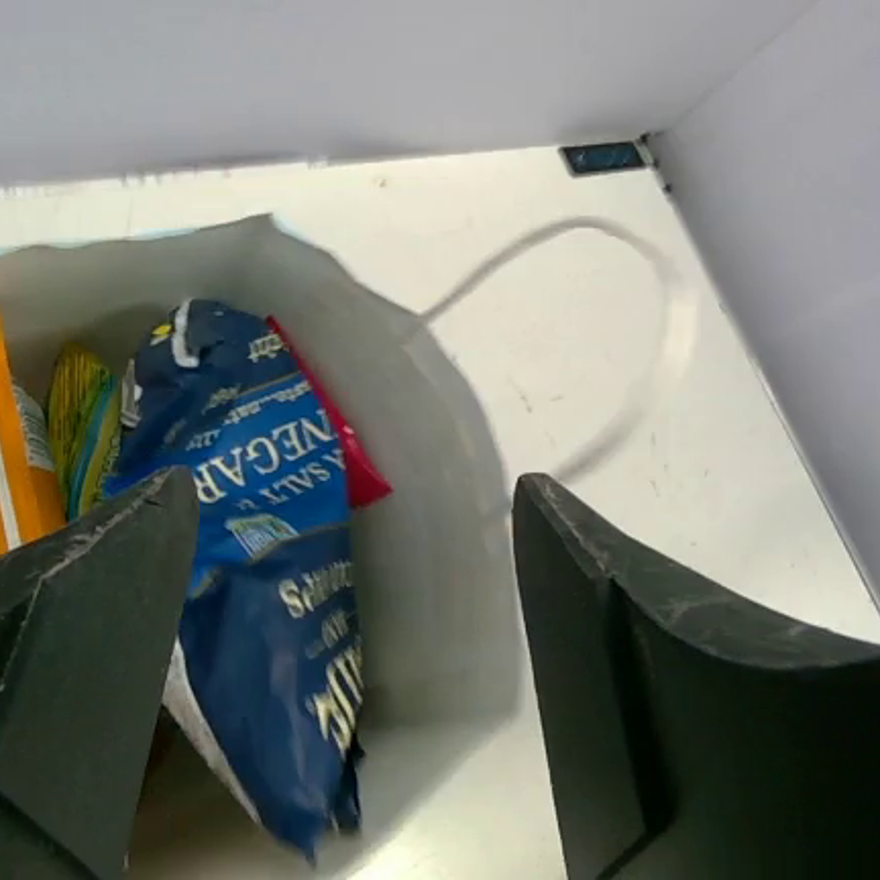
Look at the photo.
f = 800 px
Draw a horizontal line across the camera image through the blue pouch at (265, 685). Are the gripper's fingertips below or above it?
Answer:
above
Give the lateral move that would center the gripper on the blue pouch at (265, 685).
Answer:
left 2.8 cm
